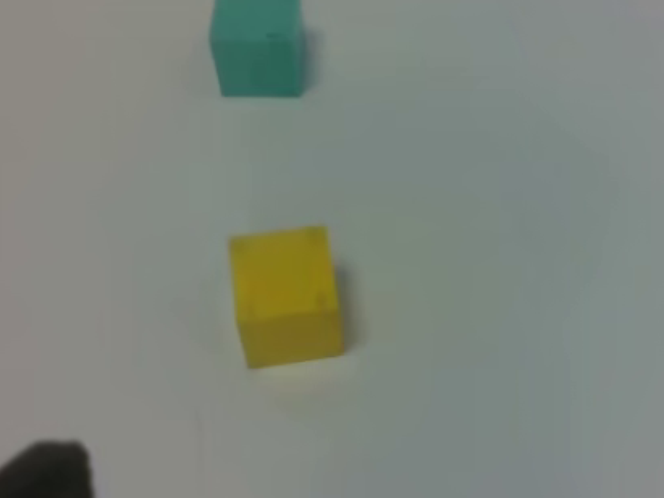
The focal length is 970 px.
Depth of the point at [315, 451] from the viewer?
~0.377 meters
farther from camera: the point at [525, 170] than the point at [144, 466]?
yes
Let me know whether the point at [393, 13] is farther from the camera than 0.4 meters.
yes
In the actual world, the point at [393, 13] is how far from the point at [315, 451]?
~0.264 meters
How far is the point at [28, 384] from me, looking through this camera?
~0.406 meters
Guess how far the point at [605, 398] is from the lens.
~0.382 meters
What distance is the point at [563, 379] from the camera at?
~0.388 meters
